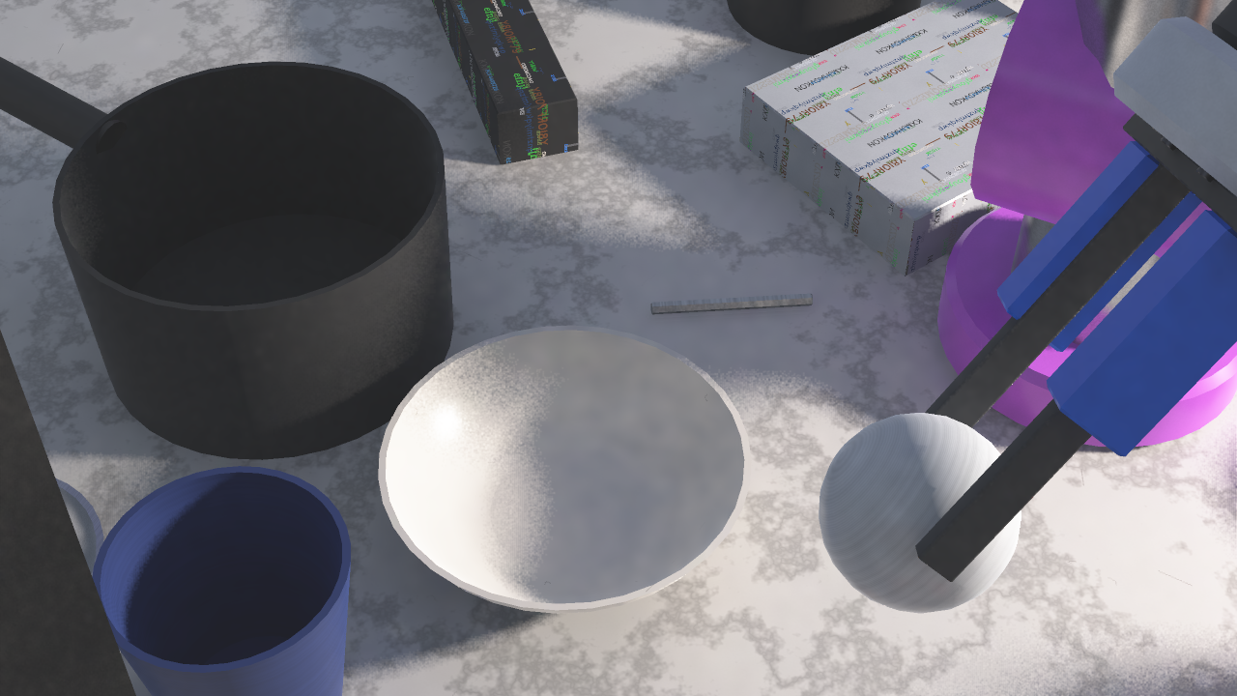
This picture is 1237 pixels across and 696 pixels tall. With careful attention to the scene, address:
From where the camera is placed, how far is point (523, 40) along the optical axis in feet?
2.979

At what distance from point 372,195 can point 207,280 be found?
0.299 ft

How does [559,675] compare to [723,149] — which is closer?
[559,675]

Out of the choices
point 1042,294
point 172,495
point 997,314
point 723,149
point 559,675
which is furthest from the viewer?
point 723,149

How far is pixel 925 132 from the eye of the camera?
848 mm

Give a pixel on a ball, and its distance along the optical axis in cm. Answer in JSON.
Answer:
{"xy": [902, 507], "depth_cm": 43.6}

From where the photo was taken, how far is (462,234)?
849 mm

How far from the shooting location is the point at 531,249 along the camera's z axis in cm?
84.1

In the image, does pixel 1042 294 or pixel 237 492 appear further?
pixel 237 492

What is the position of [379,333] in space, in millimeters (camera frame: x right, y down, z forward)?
(-103, -6, 719)

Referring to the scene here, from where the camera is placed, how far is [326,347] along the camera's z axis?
704 mm

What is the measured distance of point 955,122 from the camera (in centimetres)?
85.4

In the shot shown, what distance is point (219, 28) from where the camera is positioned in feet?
3.199

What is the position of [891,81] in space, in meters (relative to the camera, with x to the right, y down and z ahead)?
(0.144, -0.140, 0.878)

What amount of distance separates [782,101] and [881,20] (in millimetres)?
120

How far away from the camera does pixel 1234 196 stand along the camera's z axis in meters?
0.391

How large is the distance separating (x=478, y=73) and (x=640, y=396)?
238 millimetres

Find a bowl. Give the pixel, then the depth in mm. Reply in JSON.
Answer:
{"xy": [564, 468], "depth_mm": 735}

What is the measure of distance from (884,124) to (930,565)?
18.15 inches
